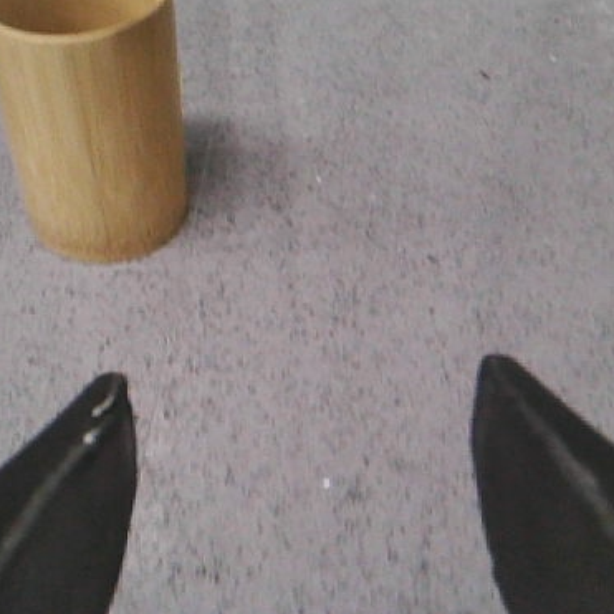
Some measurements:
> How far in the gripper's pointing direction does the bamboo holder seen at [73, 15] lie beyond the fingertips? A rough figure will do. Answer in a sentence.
The approach depth from the fingertips to the bamboo holder seen at [73, 15] is about 11 inches.
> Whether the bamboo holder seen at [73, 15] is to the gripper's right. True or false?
false
